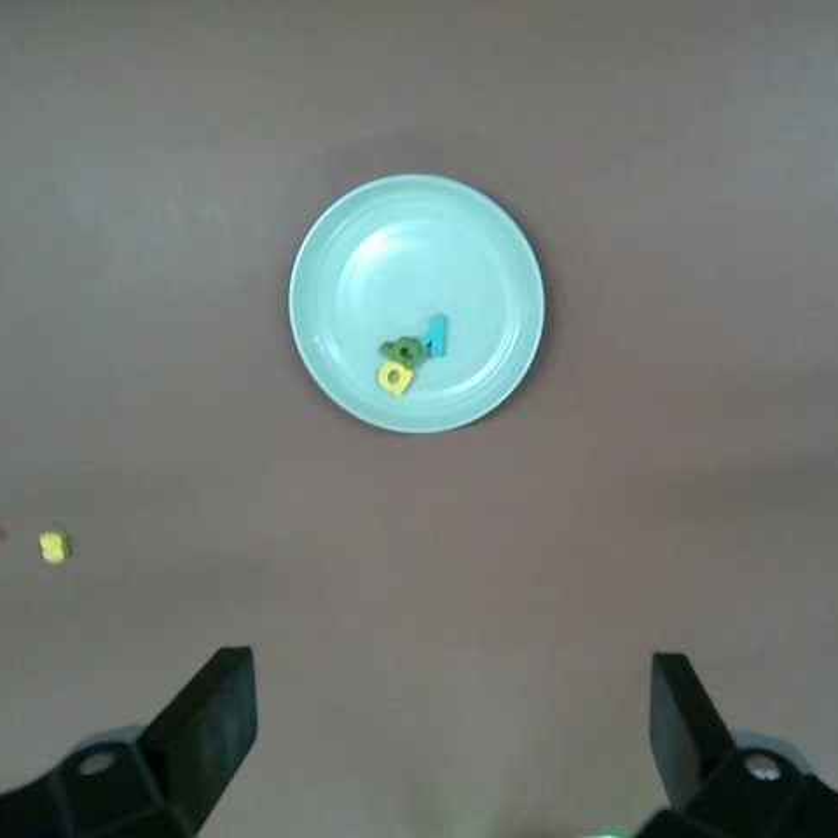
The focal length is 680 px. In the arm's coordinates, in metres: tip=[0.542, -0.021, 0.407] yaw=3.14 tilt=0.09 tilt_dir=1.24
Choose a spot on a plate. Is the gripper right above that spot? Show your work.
Plate: at (412, 248)
Going straight down, the gripper lands at: (498, 401)
Error right in the image: about -0.066 m
Error up in the image: about 0.120 m
Image right, in the arm's axes = (cos(yaw), sin(yaw)) = (cos(3.14), sin(3.14)) = (-1.000, 0.002)
Image up, in the arm's axes = (-sin(yaw), cos(yaw)) = (-0.002, -1.000)
Move = error right * image right + error up * image up = -0.066 * (-1.000, 0.002) + 0.120 * (-0.002, -1.000) = (0.066, -0.120) m
Goal = tip + move = (0.542, -0.021) + (0.066, -0.120) = (0.608, -0.141) m
Distance to move = sqrt(0.066^2 + (-0.120)^2) = 0.137 m
Lined up (within 0.02 m)? 0.137 >= 0.02, so no
